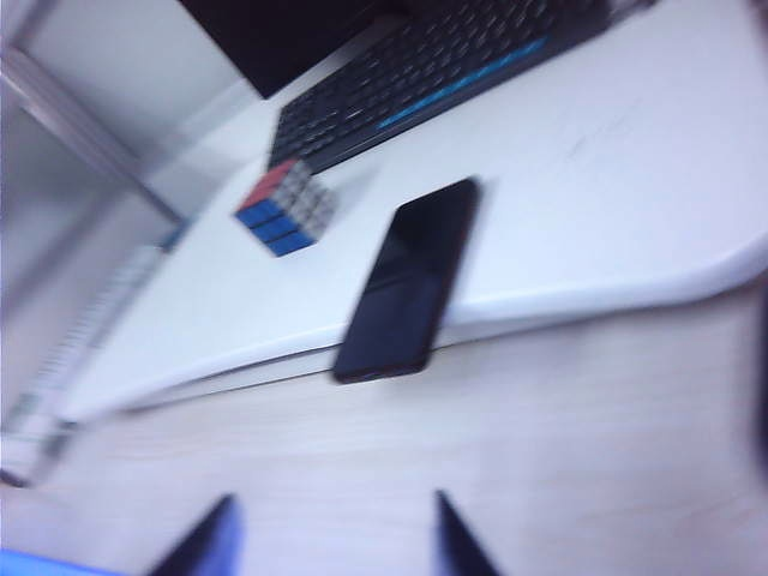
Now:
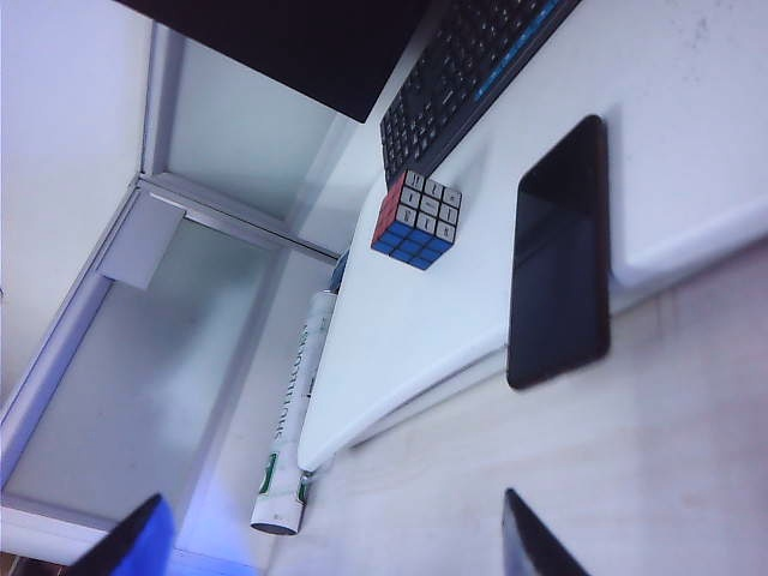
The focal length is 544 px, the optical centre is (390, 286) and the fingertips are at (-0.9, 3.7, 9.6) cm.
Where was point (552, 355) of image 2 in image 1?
[374, 363]
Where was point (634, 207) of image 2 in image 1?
[483, 260]
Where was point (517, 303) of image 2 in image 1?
[358, 317]
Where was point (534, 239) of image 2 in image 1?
[390, 271]
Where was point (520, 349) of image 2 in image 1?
[350, 349]
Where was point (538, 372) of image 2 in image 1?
[360, 372]
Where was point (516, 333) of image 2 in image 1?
[351, 334]
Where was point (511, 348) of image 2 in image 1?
[342, 348]
